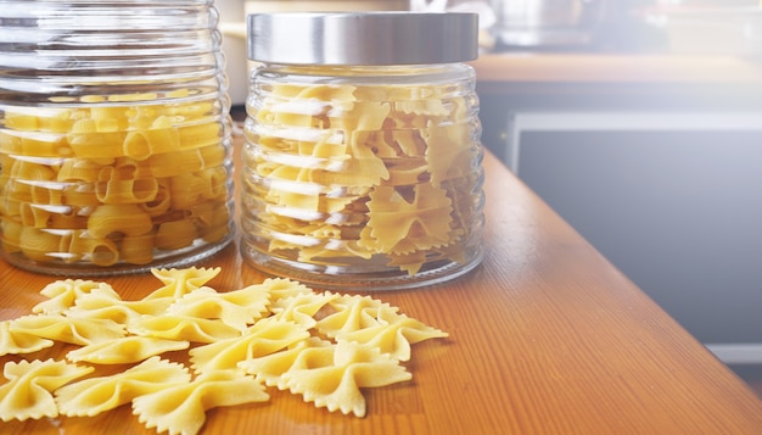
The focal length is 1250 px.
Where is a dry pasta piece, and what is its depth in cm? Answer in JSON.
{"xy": [119, 388], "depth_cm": 43.5}
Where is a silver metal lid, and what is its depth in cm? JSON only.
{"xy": [362, 37], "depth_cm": 50.2}
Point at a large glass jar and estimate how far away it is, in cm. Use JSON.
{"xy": [363, 149], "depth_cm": 52.2}
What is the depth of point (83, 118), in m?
0.54
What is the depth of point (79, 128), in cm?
53.5
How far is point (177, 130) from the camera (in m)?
0.55
